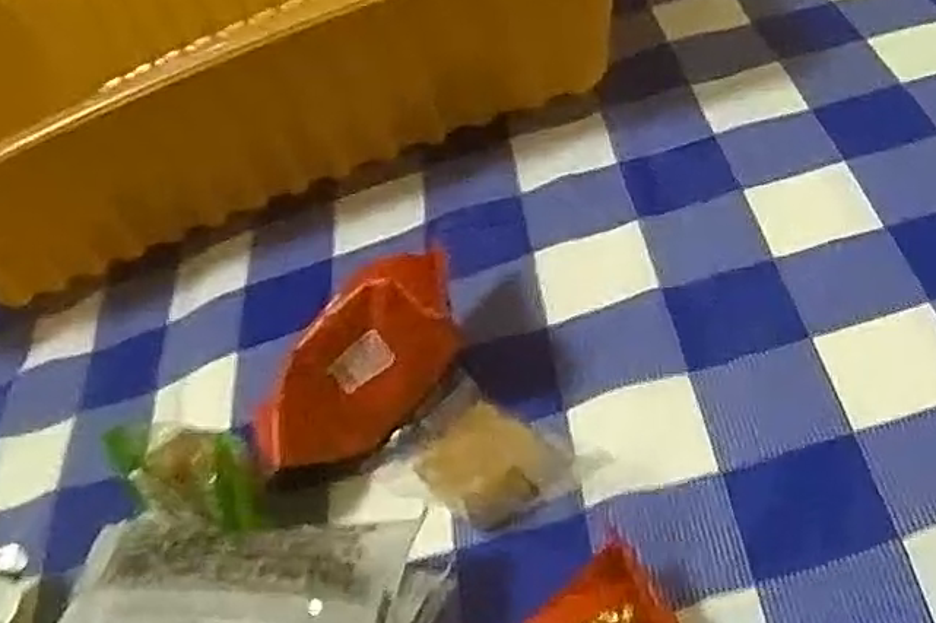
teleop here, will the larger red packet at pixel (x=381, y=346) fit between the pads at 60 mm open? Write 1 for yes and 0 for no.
1
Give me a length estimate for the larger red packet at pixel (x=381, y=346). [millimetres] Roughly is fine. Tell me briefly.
56 mm.
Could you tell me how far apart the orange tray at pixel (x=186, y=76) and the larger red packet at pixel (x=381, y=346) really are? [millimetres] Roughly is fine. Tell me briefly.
About 111 mm.
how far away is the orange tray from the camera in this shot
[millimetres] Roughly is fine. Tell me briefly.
That's 276 mm.
